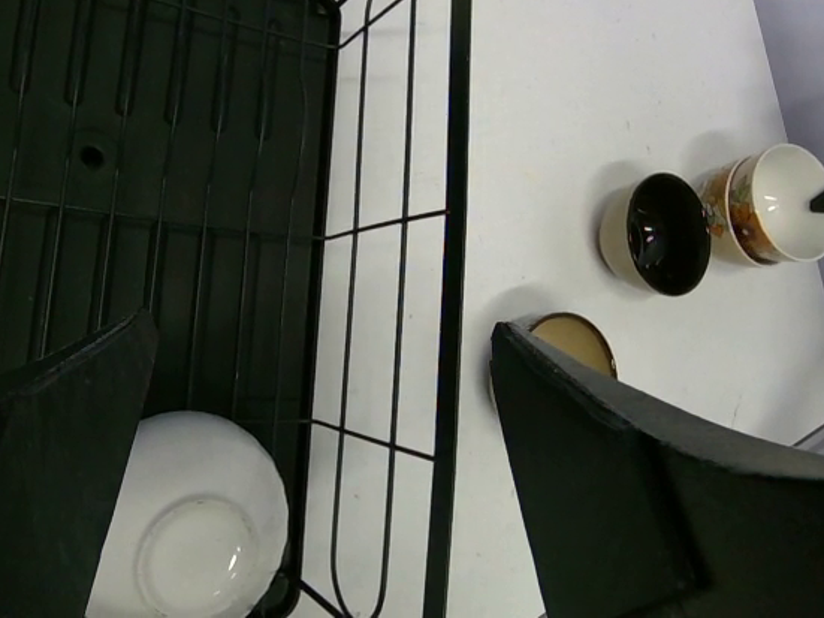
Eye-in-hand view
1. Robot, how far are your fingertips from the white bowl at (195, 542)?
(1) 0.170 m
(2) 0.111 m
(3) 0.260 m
1
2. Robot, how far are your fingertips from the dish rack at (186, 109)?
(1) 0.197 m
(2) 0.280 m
2
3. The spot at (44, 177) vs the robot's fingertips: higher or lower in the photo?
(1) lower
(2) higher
2
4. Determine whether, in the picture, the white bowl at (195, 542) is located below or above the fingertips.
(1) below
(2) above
1
